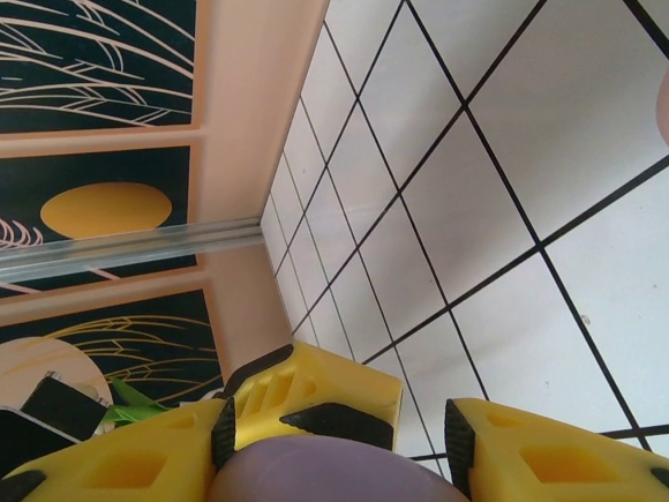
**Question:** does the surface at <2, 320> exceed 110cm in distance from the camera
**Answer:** no

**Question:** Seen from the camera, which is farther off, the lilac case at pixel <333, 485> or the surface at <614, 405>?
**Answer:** the surface at <614, 405>

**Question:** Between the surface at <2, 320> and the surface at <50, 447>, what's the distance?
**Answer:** about 68.6cm

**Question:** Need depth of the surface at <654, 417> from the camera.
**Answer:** about 20.5cm

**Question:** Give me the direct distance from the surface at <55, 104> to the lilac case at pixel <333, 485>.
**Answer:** about 54.2cm

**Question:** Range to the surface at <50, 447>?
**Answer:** about 13.3cm

